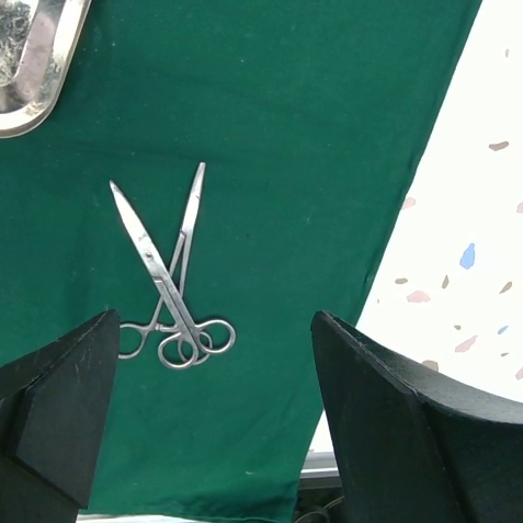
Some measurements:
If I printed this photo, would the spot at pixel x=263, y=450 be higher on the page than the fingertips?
no
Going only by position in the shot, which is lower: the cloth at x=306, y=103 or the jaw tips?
the jaw tips
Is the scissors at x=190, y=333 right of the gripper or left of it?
left
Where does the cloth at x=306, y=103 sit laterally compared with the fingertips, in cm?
right 4.9
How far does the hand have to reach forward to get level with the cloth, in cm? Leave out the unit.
14.0
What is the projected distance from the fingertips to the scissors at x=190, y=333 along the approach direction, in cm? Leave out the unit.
7.1
